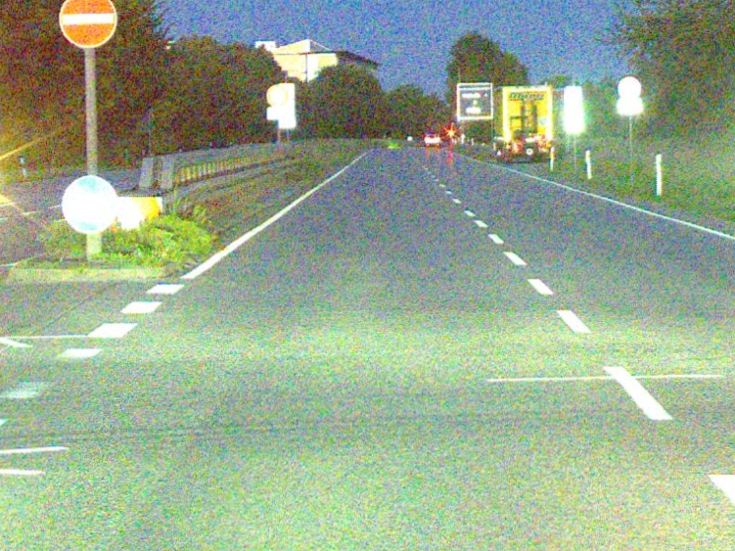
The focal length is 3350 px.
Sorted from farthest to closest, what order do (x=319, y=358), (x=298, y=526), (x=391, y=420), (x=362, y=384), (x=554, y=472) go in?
(x=319, y=358) > (x=362, y=384) > (x=391, y=420) > (x=554, y=472) > (x=298, y=526)

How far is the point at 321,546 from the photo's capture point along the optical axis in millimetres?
12427

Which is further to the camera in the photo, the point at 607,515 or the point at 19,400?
the point at 19,400

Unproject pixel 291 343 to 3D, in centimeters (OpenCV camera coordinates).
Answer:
(-55, 49, 2449)

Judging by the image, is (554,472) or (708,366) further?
(708,366)

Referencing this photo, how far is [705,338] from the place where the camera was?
25164 millimetres

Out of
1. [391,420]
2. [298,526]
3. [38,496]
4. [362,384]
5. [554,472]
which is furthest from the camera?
[362,384]

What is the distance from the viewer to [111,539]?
41.5ft

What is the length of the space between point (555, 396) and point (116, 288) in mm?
12280

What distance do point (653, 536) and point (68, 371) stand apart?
9.42 m

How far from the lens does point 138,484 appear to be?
48.2 ft

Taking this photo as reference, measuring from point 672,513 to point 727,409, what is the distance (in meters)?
5.27

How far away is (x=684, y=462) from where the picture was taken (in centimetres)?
1557

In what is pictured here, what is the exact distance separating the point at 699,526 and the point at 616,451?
10.3ft

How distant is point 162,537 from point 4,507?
1.24 meters

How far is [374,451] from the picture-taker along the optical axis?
1617cm

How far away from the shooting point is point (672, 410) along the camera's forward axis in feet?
61.0

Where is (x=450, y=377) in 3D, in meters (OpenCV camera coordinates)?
(0.52, 0.63, 20.93)

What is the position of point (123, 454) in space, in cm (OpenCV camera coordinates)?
(-117, 86, 1621)

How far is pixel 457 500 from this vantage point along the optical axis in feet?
45.7

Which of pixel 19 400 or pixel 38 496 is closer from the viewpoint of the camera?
pixel 38 496

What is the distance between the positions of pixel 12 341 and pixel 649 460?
983 centimetres

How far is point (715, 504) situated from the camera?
13.8 meters
